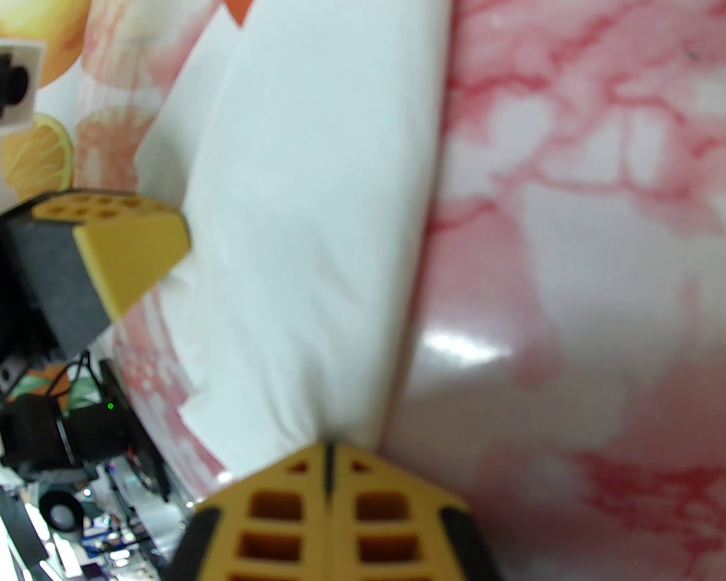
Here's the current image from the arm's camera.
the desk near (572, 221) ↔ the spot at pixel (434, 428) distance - 5 cm.
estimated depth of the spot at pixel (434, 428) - 8 cm.
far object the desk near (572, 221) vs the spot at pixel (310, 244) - The spot at pixel (310, 244).
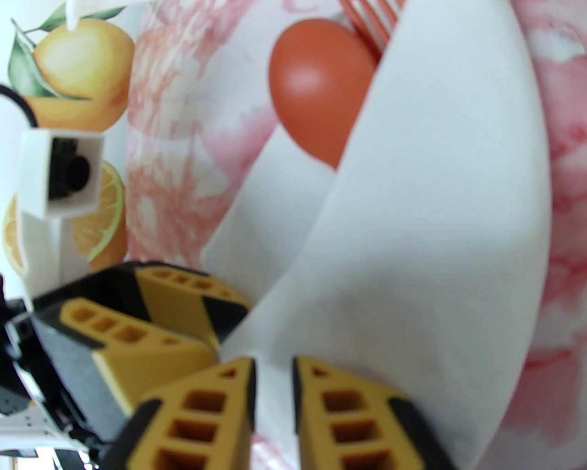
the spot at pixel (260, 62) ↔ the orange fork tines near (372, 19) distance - 7 cm.
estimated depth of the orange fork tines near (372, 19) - 7 cm.
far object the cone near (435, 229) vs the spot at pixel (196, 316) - The spot at pixel (196, 316).
